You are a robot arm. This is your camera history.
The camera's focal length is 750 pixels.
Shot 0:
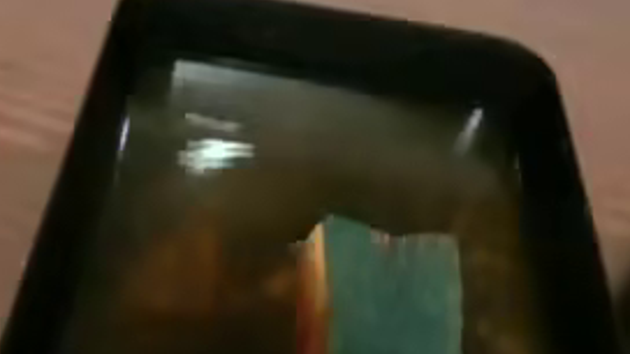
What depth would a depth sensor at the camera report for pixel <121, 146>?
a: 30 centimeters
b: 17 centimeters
a
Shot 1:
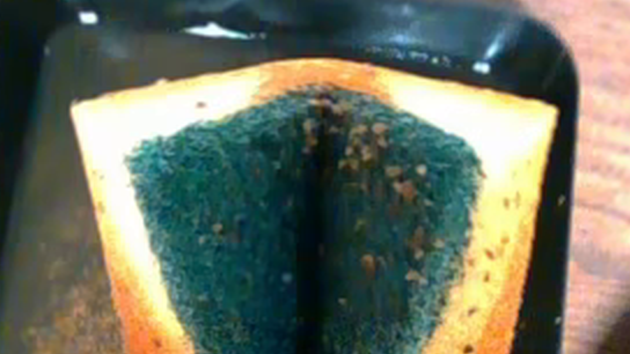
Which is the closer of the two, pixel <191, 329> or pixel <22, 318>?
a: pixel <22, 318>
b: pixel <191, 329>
b
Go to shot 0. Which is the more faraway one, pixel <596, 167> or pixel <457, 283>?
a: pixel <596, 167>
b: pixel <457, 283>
a
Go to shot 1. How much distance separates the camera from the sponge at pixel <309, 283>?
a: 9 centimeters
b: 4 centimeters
a
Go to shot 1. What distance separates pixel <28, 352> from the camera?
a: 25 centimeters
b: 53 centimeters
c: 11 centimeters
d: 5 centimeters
a
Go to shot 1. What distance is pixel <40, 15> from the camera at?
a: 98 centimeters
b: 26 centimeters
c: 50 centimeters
b
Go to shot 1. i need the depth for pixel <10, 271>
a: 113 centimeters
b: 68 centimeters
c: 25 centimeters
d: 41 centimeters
c
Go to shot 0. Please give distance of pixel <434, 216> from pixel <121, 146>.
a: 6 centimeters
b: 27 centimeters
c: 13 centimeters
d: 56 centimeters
c
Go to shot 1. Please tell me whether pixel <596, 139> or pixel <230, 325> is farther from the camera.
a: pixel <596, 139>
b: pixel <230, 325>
a
